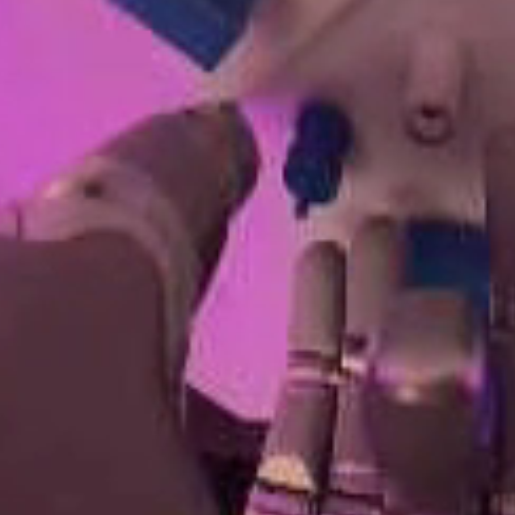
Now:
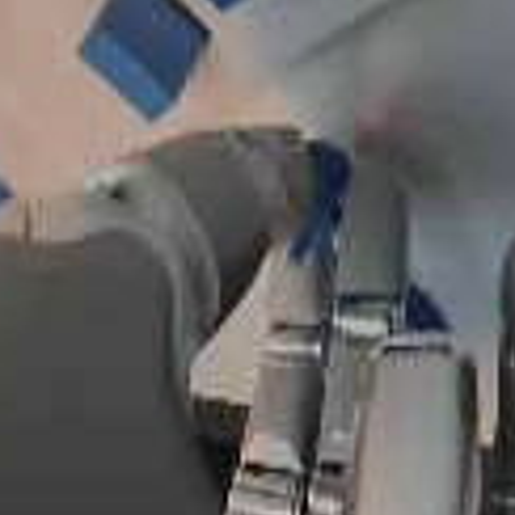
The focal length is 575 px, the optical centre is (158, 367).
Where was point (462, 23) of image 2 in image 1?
out of view
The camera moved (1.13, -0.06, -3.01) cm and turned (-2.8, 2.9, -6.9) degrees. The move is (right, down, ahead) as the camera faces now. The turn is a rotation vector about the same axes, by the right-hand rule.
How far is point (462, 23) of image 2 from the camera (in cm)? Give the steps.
Same point in image 1: out of view, so can't triangulate
Estimated depth ≈ 8.5 cm
